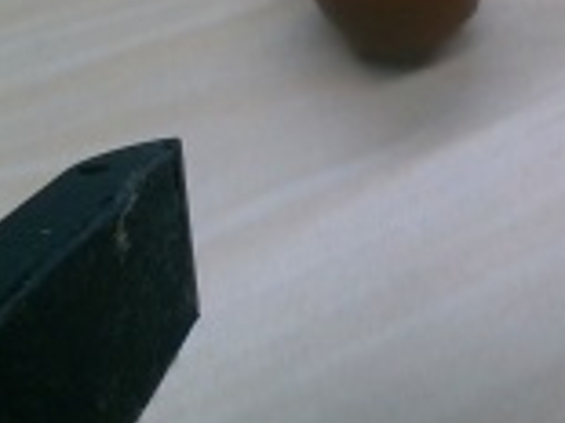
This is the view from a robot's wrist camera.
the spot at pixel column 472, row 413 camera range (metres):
0.15
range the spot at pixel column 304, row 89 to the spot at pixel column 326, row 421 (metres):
0.08
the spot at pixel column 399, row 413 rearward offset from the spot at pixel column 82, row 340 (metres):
0.08
